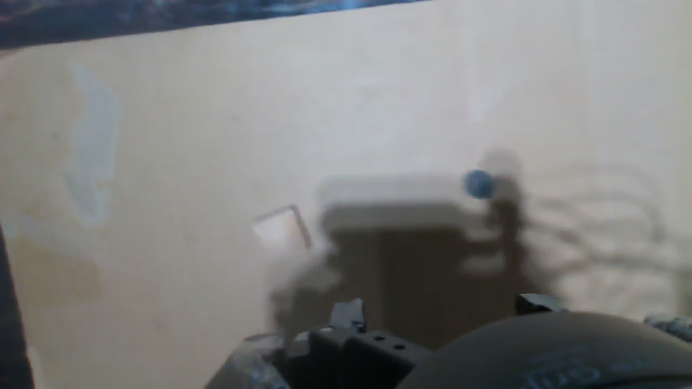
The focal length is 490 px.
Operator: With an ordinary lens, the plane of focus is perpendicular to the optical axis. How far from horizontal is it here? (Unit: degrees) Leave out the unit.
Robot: 5
